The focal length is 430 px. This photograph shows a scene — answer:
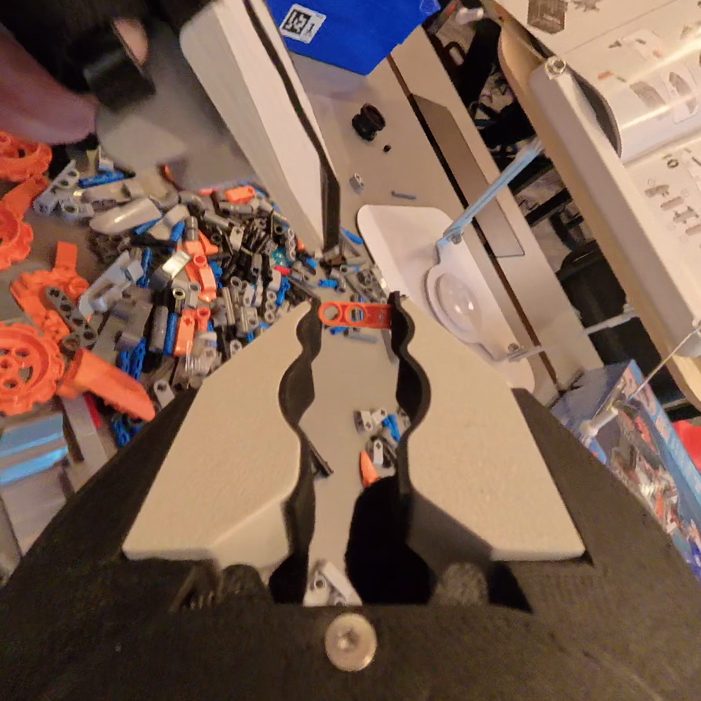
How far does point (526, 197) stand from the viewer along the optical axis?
106.34 inches

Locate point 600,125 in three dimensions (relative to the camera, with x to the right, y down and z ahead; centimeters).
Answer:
(16.2, -14.7, 27.7)

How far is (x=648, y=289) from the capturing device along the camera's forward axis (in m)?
0.27

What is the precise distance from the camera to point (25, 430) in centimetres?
16.5

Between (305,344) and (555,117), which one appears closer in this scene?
(305,344)

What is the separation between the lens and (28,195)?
0.21 m

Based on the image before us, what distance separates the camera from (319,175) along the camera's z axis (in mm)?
131

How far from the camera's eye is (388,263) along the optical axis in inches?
15.05

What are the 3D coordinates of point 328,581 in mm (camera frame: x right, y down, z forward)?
(-12, 123, 233)

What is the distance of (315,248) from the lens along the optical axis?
13.4cm

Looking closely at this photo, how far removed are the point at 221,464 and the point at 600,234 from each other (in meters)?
0.30

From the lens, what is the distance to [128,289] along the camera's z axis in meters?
0.23

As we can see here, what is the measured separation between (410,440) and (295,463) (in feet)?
0.07

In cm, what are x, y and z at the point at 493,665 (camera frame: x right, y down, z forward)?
(1.6, 3.5, 4.8)

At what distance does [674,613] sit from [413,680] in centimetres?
3.7

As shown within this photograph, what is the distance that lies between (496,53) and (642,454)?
2207 millimetres

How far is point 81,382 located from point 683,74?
37.5 cm

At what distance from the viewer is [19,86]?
14.3 centimetres

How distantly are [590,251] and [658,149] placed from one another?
127.6 centimetres
